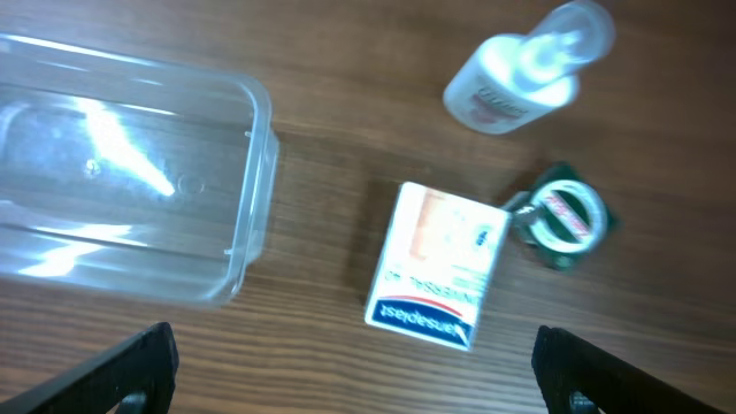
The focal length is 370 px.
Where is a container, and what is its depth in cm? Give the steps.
Position in the image: (139, 143)
Edges: (110, 290), (144, 60)
Span in pixels = √((144 - 110)² + (290 - 60)²) = 232 px
Physical span ≈ 19.0 cm
Depth = focal length · physical span / span in pixels = 370 · 19.0 / 232 = 30.3 cm
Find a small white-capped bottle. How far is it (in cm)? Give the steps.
Position in the image: (514, 82)
Edges: (515, 34), (551, 110)
Span in pixels = √((551 - 515)² + (110 - 34)²) = 84 px
Physical span ≈ 5.1 cm
Depth = focal length · physical span / span in pixels = 370 · 5.1 / 84 = 22.5 cm
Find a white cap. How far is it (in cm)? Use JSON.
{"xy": [568, 41], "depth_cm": 18.4}
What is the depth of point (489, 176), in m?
0.316
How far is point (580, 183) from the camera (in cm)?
29.1
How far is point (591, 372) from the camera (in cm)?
7.4
